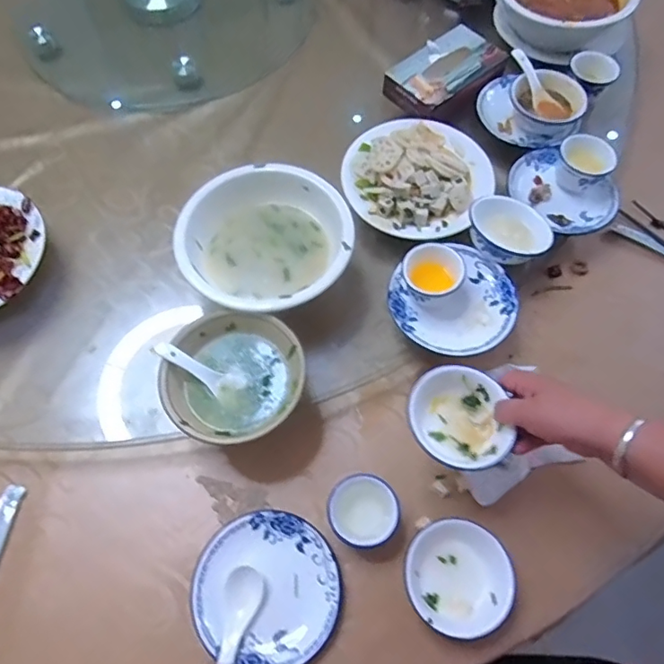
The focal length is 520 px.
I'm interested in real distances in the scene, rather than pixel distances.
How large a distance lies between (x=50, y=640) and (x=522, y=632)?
511 mm

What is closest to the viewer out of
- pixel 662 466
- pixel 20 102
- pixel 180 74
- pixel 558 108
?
pixel 662 466

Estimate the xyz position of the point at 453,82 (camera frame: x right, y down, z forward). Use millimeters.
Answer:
(188, -387, 807)

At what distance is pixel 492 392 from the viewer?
1.841ft

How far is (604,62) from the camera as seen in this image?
2.680 feet

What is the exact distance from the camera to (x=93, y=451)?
0.64 metres

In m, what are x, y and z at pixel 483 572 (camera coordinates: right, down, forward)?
(0.165, 0.263, 0.569)

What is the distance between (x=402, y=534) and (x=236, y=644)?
212 mm

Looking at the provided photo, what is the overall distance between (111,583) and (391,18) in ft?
3.45

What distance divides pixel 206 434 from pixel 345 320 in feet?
0.80

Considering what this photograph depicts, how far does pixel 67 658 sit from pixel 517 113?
0.92 m

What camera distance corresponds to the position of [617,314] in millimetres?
738

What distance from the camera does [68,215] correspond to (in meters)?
0.80

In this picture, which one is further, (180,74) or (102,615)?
(180,74)

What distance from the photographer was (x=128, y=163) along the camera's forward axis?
2.817ft

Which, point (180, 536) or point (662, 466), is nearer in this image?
point (662, 466)

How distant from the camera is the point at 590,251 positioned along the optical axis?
76.5 cm

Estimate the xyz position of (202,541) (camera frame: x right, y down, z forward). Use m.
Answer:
(-0.151, 0.244, 0.606)

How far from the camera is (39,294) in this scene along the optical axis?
716 mm

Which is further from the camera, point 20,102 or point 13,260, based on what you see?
point 20,102

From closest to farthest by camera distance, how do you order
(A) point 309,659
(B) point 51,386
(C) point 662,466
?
(C) point 662,466, (A) point 309,659, (B) point 51,386

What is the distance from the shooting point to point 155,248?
77.8cm

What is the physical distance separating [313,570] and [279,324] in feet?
0.91
